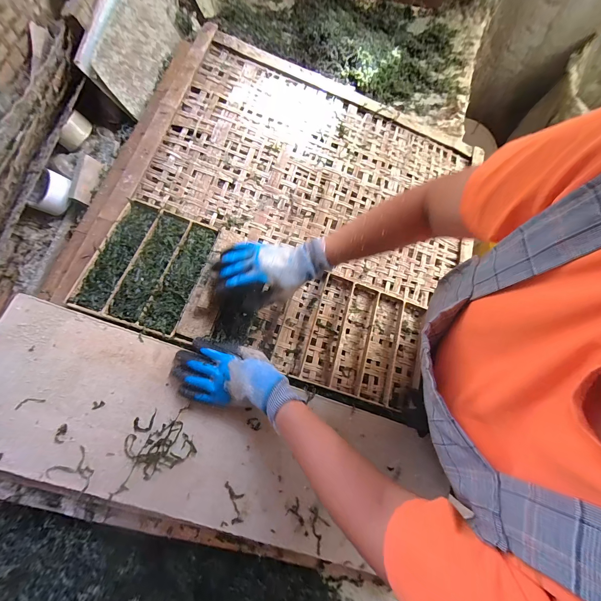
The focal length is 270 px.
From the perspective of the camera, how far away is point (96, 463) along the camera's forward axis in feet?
1.372

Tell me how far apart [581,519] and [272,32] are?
1.141m

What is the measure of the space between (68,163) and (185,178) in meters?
0.260

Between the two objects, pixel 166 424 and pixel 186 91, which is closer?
pixel 166 424

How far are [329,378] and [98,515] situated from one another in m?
0.438

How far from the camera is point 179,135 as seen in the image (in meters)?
0.586

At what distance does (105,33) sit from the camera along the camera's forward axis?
51.7 cm

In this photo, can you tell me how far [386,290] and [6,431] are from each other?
705 millimetres

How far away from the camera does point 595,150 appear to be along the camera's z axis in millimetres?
177

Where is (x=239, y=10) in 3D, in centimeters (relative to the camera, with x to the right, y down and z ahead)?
(-16.5, -78.2, 73.4)

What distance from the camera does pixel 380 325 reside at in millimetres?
595

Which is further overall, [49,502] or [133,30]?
[133,30]

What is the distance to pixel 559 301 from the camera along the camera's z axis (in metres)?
0.181

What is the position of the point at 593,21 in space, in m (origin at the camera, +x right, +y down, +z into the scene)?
(0.979, -0.931, 0.909)

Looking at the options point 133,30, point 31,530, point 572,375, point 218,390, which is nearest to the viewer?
point 572,375

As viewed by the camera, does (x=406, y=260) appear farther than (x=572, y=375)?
Yes

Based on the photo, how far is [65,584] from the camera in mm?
462

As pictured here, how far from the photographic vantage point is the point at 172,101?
0.585m

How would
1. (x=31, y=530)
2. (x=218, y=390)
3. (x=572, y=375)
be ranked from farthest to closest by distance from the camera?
(x=31, y=530) > (x=218, y=390) > (x=572, y=375)

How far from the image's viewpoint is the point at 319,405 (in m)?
0.488

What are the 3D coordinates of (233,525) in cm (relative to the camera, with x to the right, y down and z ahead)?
(-10.5, 35.4, 42.9)

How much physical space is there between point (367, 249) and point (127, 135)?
2.014ft

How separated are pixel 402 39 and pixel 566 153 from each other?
3.300 feet
